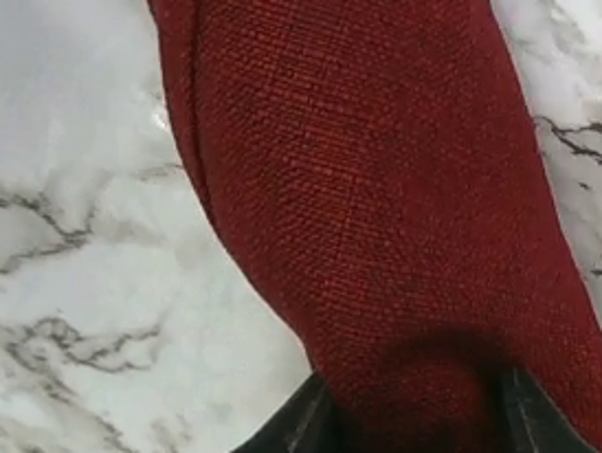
- distance camera to point x=378, y=311 (centimeters): 12.4
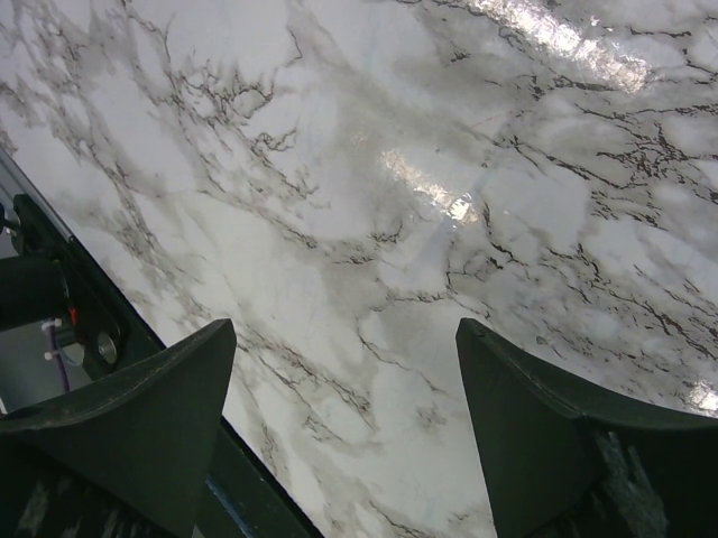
- distance camera to point x=475, y=46 (centimeters): 17.1
